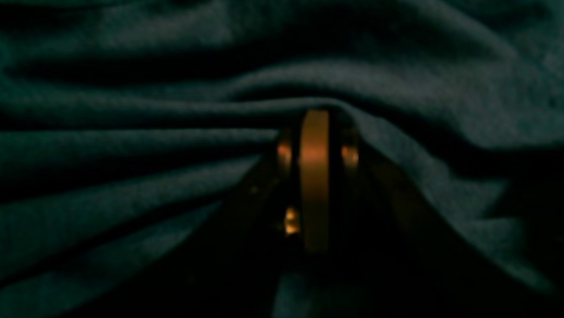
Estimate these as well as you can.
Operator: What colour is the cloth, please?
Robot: Dark teal or blue-grey
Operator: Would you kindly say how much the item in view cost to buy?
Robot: I'm sorry, but the photo doesn't show what it cost, so I can't tell.
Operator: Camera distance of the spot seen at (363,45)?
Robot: ~10.0cm
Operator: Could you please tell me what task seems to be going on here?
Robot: The gripper seems to be handling a piece of fabric, perhaps to pick it up or fold it.
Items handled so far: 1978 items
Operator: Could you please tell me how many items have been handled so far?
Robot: So far, 1978 items have been handled.
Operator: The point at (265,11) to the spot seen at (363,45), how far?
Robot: ~3.2cm
